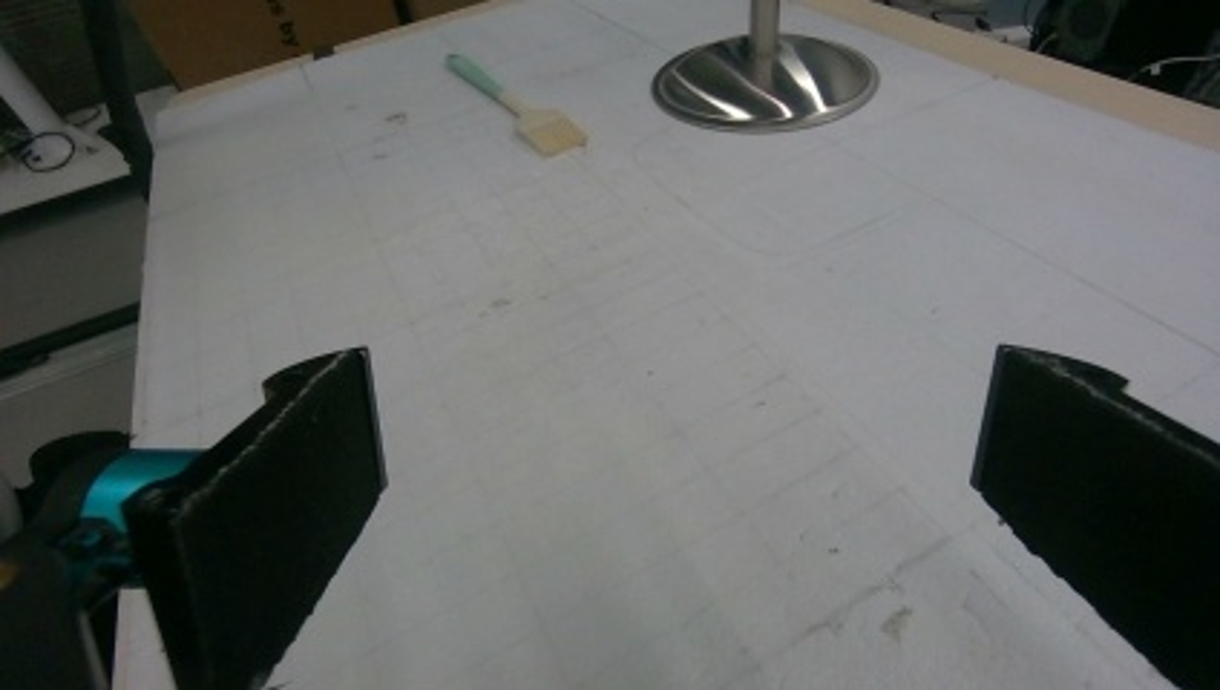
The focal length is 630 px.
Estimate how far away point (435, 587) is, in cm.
19.5
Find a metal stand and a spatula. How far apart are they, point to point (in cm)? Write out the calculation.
Metal stand: pixel (769, 79), depth ≈ 39.9 cm
Spatula: pixel (548, 130), depth ≈ 39.7 cm
Offset across the image ≈ 14.6 cm
Depth offset = 39.9 - 39.7 = 0.2 cm
Straight-line distance = √(offset across the image² + depth offset²) = √(14.6² + 0.2²) = 14.6 cm
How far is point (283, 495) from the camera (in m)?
0.068
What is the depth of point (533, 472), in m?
0.221
